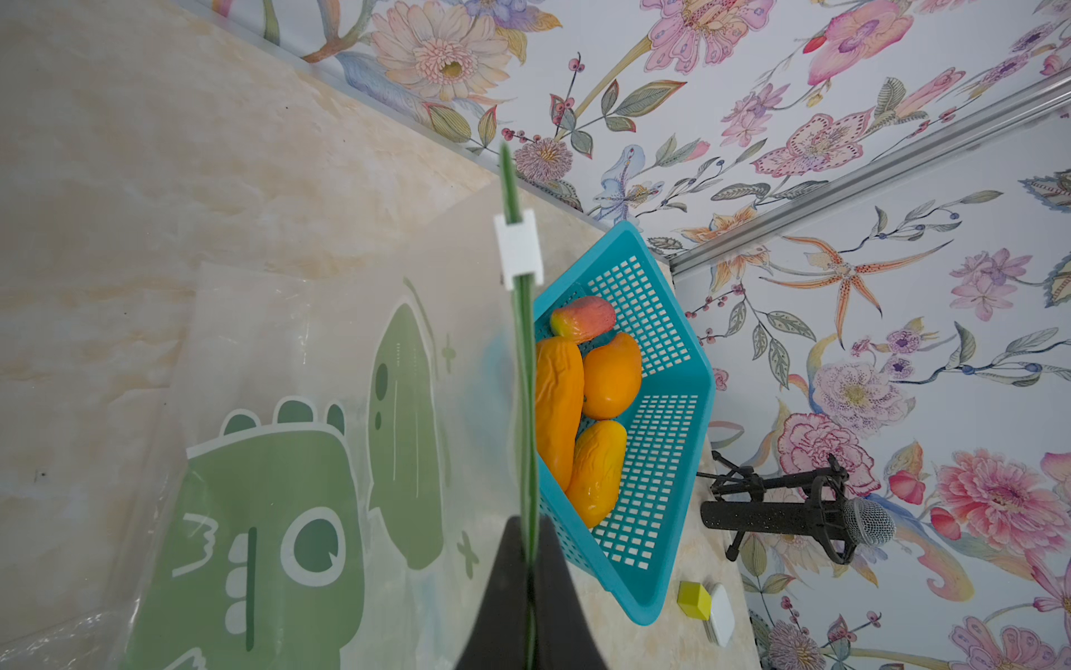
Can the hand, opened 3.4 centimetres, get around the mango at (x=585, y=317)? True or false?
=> false
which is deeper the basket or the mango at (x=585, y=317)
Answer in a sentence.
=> That's the mango.
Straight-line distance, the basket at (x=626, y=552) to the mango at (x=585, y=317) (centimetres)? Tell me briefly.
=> 24.3 centimetres
